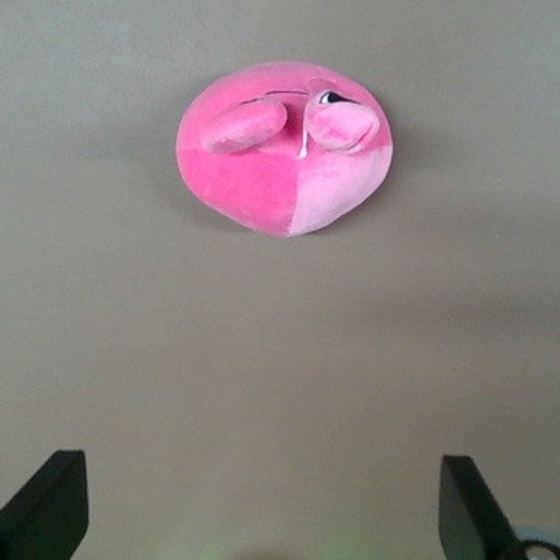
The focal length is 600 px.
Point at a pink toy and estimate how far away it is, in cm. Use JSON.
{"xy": [285, 144], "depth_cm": 44.9}
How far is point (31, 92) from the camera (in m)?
0.588
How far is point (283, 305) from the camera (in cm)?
63.4
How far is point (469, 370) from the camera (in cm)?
64.6
